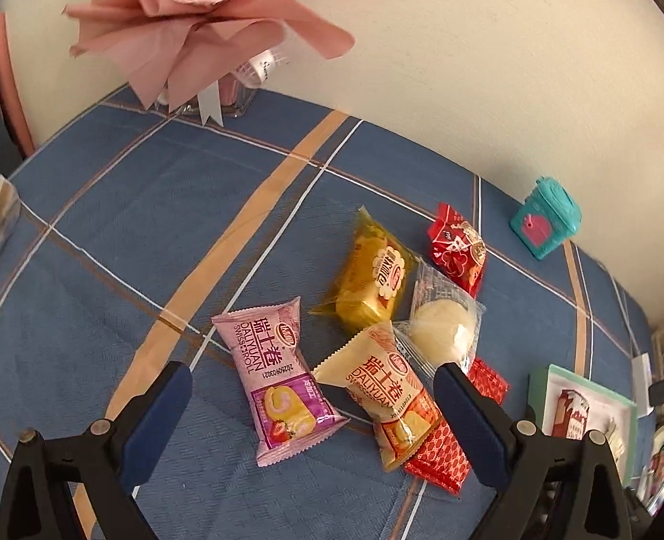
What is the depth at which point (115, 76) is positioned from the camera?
353mm

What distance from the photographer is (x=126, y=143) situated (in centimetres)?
29.5

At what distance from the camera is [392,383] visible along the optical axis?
17.3 cm

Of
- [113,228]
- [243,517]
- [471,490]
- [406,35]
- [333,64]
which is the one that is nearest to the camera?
[243,517]

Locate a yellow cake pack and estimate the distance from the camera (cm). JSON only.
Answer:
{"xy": [367, 273], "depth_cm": 21.5}

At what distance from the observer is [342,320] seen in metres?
0.221

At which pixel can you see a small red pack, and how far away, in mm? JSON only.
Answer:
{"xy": [457, 249], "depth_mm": 260}

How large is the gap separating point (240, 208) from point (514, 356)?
0.316 meters

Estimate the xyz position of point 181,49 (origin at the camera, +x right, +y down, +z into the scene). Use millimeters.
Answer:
(-149, -232, 216)

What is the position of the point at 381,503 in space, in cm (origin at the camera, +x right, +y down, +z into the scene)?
(4.1, 17.2, 16.9)

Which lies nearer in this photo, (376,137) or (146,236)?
(146,236)

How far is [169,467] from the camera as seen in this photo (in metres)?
0.148

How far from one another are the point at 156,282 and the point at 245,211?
0.355ft

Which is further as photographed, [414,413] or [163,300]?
[163,300]

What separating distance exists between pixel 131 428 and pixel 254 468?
142mm

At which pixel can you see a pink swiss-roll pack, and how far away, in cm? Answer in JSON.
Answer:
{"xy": [281, 379], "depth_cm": 17.0}

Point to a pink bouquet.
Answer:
[196, 12]

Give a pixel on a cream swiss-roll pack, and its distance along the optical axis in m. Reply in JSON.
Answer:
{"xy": [389, 394], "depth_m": 0.170}

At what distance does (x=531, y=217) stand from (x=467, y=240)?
0.166 meters

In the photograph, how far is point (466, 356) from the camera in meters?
0.210

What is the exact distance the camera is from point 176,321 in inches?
8.06

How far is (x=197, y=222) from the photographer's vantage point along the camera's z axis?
0.839ft
